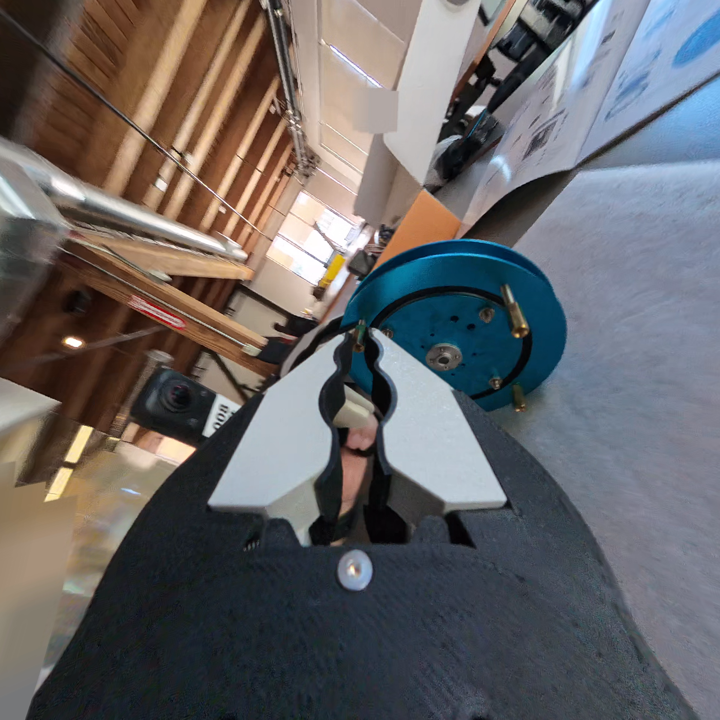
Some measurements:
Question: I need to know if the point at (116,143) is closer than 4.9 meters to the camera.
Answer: yes

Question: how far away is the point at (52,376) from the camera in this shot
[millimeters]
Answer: The camera is 3608 millimeters from the point at (52,376).

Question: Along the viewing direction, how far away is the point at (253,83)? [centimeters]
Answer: I'd say 460.5 centimeters.

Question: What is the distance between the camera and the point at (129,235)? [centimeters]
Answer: It's about 359.9 centimeters away.

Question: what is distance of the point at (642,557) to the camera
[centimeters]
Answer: I'd say 10.4 centimeters.

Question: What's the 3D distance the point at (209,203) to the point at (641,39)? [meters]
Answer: Roughly 5.830 meters.

